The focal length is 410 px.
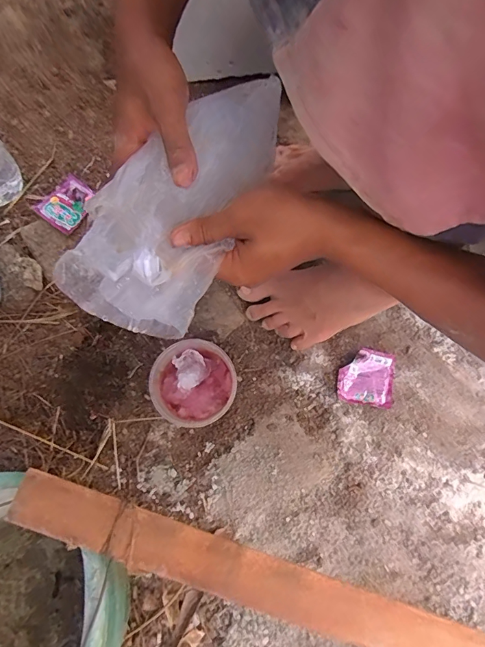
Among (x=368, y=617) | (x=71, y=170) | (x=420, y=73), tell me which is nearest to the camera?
(x=420, y=73)

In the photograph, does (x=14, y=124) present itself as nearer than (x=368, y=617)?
No

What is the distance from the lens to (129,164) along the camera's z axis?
32.4cm

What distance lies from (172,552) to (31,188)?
1.915 feet

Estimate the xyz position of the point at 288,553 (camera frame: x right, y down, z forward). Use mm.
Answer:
(55, 277, 496)

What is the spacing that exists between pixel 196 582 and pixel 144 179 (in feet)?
1.022

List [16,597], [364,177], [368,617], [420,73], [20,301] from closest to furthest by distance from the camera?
[420,73]
[364,177]
[368,617]
[16,597]
[20,301]

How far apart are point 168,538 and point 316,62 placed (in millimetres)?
337

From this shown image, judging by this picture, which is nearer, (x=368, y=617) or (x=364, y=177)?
(x=364, y=177)

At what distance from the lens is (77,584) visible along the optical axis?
0.500 metres

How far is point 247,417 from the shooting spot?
1.761 feet

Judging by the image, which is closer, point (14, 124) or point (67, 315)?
point (67, 315)

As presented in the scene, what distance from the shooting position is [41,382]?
572mm

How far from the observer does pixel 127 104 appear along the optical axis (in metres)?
0.323

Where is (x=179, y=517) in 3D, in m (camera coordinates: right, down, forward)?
(-0.078, 0.239, 0.509)

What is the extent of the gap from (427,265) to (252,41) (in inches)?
24.61

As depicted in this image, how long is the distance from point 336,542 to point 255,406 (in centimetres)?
19.1

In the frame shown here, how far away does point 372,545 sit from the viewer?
50.3 centimetres

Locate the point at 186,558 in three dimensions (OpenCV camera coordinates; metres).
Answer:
(-0.043, 0.182, 0.320)

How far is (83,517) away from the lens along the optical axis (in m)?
0.321

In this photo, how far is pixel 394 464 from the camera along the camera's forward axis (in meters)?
0.522

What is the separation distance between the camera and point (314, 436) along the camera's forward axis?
1.726ft

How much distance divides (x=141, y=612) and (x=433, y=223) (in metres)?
0.524
